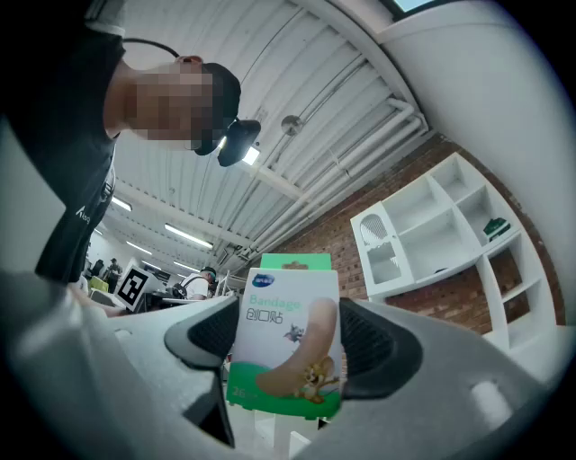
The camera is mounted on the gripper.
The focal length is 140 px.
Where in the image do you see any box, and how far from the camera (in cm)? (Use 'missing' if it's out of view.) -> (x=283, y=331), 7.8 cm
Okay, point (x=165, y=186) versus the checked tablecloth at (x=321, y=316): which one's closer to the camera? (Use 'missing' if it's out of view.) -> missing
